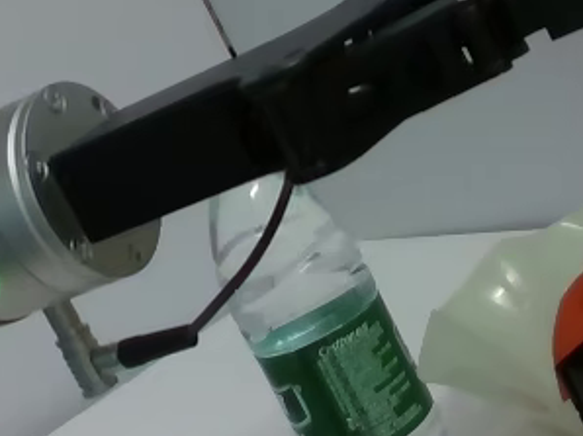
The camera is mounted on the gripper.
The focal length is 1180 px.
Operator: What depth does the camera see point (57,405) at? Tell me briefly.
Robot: Its depth is about 884mm.
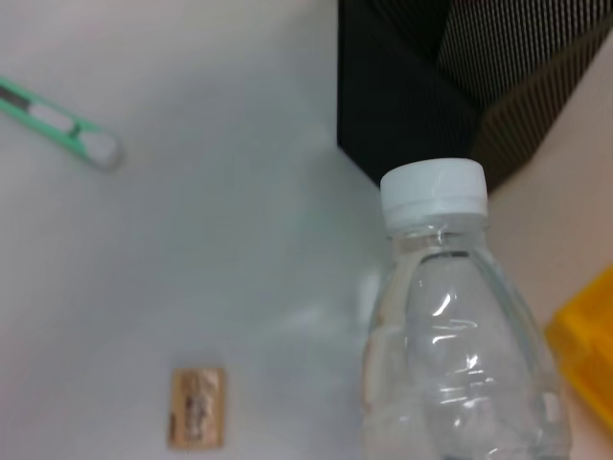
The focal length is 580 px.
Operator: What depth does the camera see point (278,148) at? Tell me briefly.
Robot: Its depth is about 303mm.
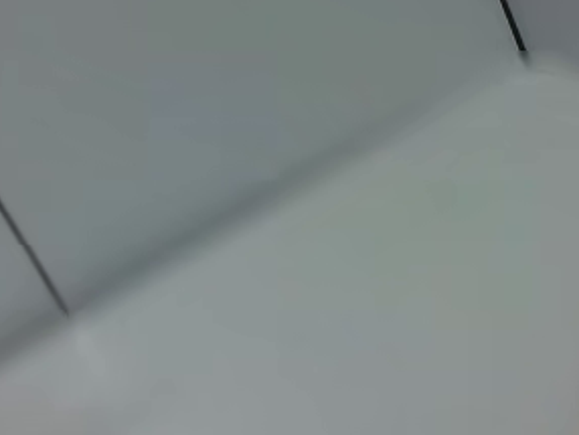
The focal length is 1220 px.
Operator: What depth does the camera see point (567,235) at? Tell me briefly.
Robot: Its depth is about 747mm.
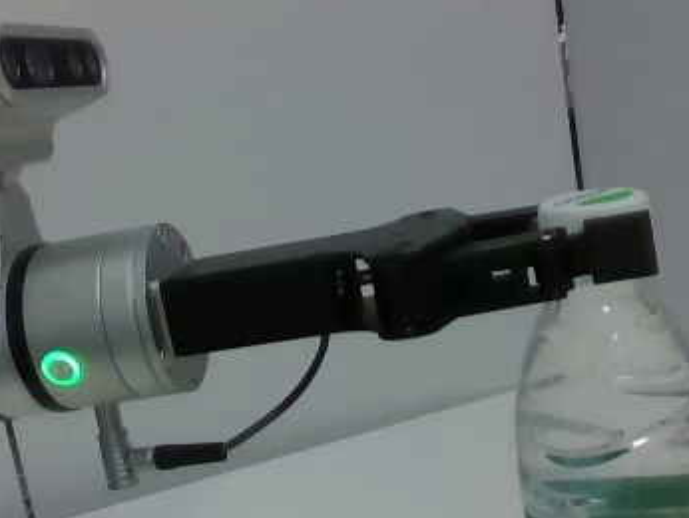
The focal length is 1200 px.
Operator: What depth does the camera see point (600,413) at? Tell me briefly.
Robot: Its depth is about 379mm.
